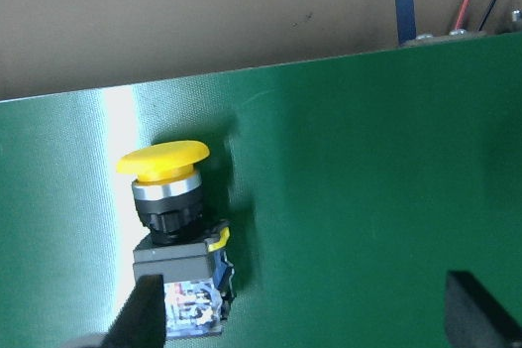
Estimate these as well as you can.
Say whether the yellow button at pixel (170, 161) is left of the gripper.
Yes.

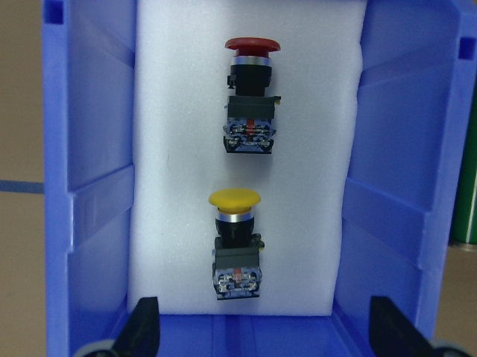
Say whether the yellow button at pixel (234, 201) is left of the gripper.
Yes.

